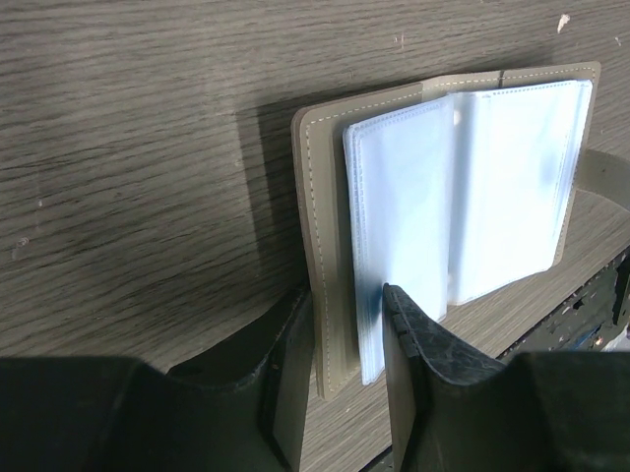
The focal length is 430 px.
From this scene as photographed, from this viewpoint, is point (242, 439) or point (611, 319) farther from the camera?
point (611, 319)

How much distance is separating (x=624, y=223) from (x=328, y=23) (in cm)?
32.6

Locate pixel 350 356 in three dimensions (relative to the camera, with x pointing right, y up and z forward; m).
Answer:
(0.014, -0.045, 0.159)

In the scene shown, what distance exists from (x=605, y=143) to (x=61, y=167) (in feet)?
0.961

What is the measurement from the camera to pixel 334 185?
13.2 centimetres

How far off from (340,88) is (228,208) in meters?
0.051

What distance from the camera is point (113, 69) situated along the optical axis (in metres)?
0.099

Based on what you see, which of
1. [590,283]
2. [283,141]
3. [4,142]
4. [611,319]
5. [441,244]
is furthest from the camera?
[611,319]

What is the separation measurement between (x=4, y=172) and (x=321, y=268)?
8.4 cm

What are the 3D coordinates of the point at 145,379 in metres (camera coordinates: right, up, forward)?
(-0.014, -0.012, 0.037)

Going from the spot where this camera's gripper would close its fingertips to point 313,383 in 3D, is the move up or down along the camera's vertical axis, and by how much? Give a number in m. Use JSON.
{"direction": "down", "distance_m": 0.041}

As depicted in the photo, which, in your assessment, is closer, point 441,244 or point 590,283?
point 441,244

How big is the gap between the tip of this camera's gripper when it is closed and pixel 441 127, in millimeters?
68

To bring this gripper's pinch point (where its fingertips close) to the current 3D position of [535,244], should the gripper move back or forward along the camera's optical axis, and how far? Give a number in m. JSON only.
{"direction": "forward", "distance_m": 0.056}

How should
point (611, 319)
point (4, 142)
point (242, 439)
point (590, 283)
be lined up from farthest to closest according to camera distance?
1. point (611, 319)
2. point (590, 283)
3. point (4, 142)
4. point (242, 439)

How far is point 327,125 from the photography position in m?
0.125

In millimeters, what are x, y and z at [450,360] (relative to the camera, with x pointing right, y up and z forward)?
(25, -23, 76)

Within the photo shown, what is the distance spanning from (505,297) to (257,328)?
0.194 metres

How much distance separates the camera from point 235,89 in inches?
4.54

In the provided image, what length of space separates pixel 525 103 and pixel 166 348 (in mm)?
160

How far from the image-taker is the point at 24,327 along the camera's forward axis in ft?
0.349

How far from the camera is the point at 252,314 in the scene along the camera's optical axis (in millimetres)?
143

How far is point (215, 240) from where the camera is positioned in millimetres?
126

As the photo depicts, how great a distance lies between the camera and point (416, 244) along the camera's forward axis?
16.1 centimetres

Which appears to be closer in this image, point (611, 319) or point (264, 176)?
point (264, 176)

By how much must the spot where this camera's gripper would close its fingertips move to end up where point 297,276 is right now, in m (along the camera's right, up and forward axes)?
(-0.016, 0.005, 0.000)

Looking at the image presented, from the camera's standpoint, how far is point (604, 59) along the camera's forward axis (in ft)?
0.725
